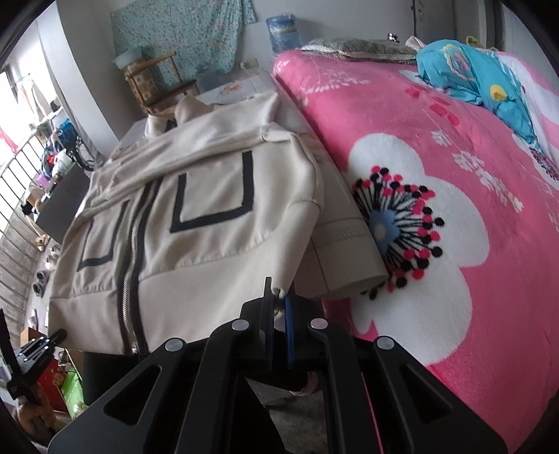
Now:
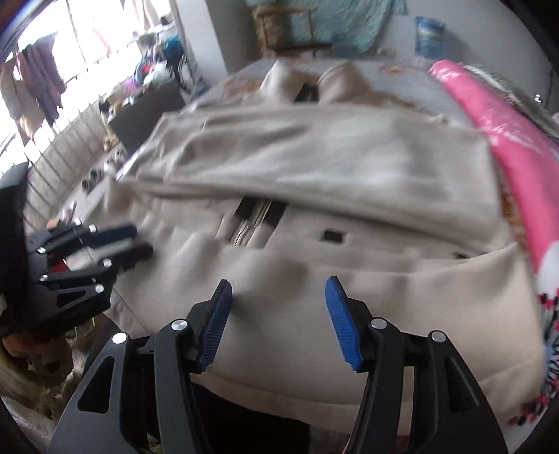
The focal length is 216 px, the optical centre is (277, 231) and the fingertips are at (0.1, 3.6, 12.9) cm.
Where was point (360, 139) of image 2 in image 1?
[194, 134]
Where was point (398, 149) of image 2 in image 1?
[213, 129]
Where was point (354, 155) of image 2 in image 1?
[191, 143]
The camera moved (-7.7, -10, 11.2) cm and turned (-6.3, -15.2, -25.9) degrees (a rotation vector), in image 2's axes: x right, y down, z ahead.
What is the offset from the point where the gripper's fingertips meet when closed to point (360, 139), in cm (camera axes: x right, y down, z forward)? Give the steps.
In image 1: (194, 134)
Lens distortion: too large to triangulate
Estimated depth ≈ 19.4 cm
Right of the camera ≈ 8.5 cm
Down from the camera ≈ -9.4 cm
Offset = (right, down, depth) - fingertips = (8.5, -9.4, 19.4) - (0.1, 3.6, 12.9) = (8.4, -13.0, 6.5) cm
Is that point where the fingertips would close? no
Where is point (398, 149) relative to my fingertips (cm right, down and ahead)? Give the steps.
In image 1: (213, 129)
Lens distortion: too large to triangulate
Estimated depth ≈ 17.8 cm
Right of the camera ≈ 12.0 cm
Down from the camera ≈ -8.0 cm
Offset = (right, down, depth) - fingertips = (12.0, -8.0, 17.8) - (0.1, 3.6, 12.9) = (11.9, -11.6, 4.9) cm
Is that point where the fingertips would close? no
